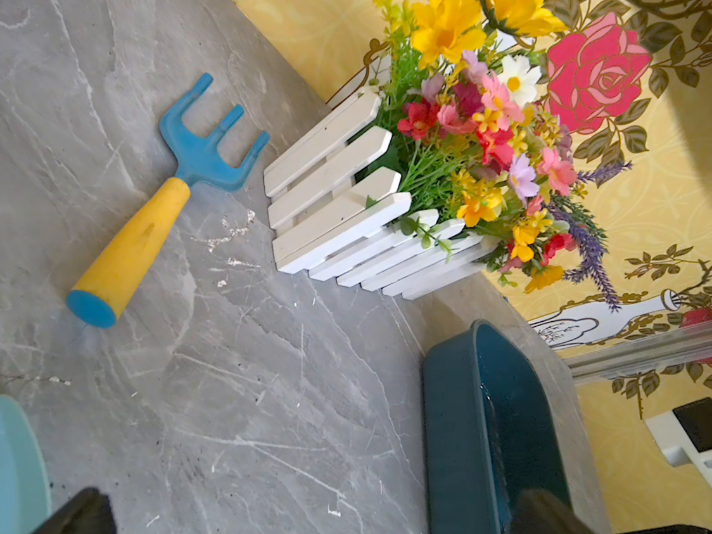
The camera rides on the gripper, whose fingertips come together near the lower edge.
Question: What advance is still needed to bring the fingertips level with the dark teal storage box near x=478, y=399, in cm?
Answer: 21.1

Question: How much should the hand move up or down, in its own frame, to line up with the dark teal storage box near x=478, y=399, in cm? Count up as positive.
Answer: -16.1

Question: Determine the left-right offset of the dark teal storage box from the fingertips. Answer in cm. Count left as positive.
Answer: -14.4

